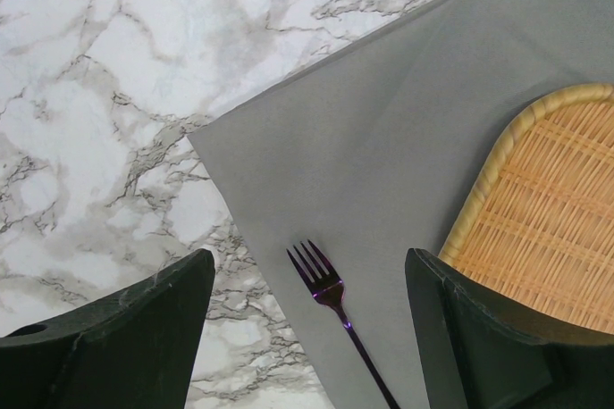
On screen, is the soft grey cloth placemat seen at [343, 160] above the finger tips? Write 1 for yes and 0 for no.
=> 1
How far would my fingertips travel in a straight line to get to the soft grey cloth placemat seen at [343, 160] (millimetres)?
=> 126mm
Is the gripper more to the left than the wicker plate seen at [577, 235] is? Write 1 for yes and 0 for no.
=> 1
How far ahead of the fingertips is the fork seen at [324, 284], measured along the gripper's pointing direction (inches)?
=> 2.3in
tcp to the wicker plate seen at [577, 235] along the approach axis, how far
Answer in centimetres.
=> 6.9cm
